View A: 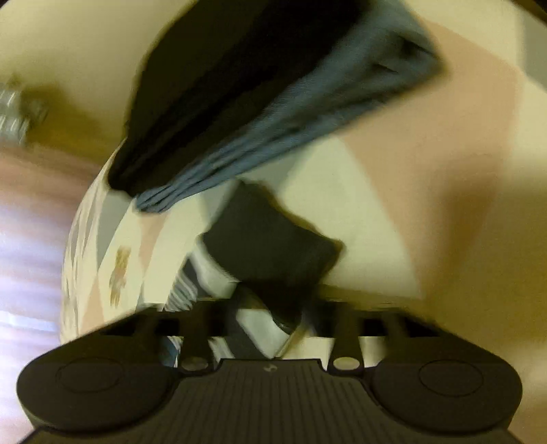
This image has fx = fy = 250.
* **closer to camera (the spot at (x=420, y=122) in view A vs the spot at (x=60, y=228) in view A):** spot at (x=420, y=122) in view A
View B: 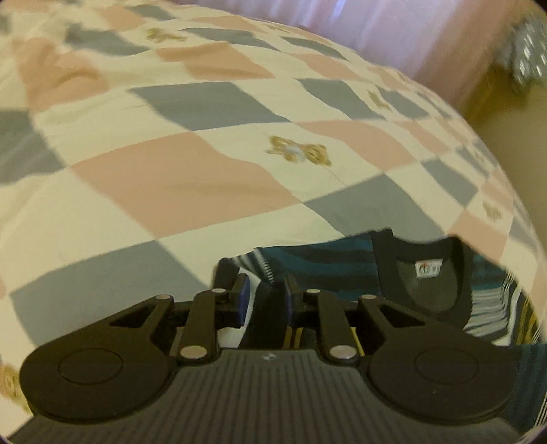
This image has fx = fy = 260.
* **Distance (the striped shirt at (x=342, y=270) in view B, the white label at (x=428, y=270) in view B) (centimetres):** 12.3
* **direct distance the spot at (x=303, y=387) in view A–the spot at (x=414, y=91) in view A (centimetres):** 14.5
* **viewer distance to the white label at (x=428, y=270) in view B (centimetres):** 24.5
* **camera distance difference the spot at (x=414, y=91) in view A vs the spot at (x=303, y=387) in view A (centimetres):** 5.8
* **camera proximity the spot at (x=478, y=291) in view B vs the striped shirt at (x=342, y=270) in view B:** striped shirt at (x=342, y=270) in view B
